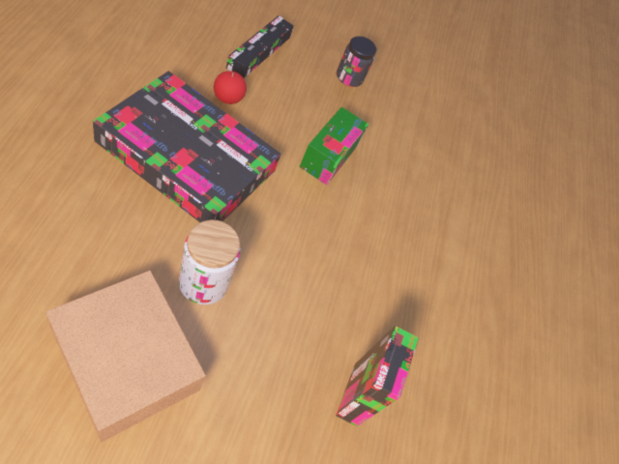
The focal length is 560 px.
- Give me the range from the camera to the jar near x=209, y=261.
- 81.6 cm
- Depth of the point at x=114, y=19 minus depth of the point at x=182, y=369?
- 42.2 cm
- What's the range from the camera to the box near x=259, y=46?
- 123.7 cm
